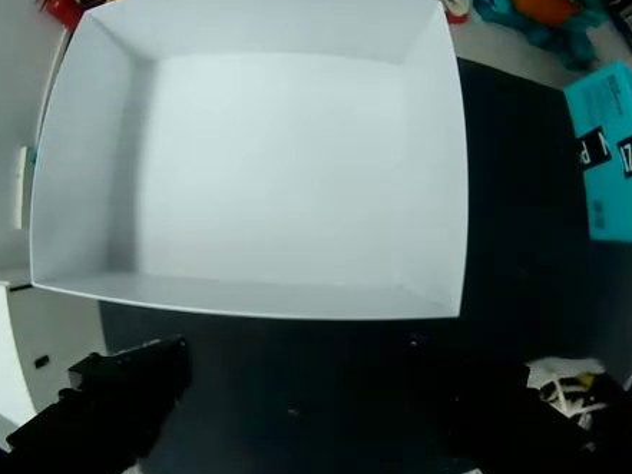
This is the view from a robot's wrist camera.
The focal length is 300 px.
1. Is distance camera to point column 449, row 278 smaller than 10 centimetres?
no
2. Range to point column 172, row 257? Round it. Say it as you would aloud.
thirty-three centimetres
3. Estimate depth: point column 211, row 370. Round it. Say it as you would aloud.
thirty-four centimetres
